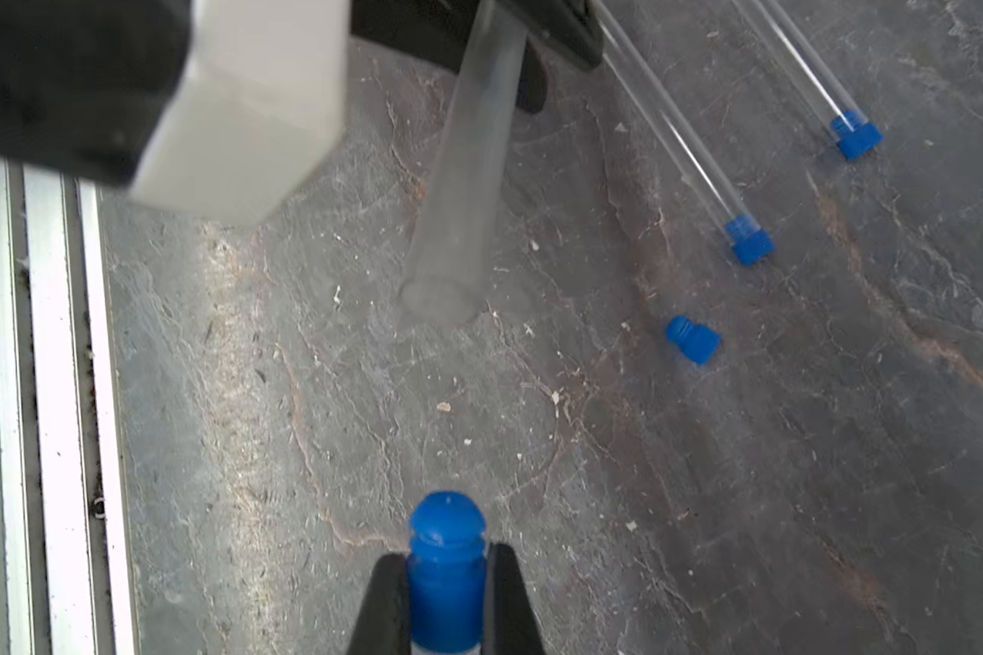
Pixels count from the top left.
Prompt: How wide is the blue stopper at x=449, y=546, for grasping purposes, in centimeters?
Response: 1.3 cm

